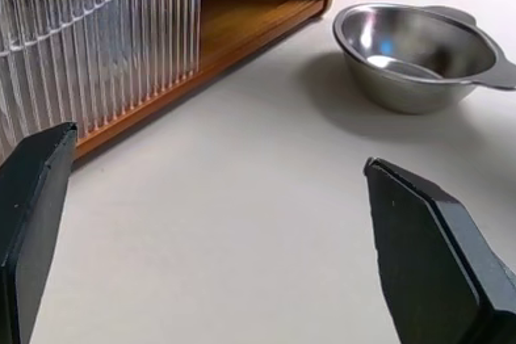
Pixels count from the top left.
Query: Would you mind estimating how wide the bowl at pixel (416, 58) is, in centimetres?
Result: 10.8 centimetres
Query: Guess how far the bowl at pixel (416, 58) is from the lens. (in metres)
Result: 0.419 metres
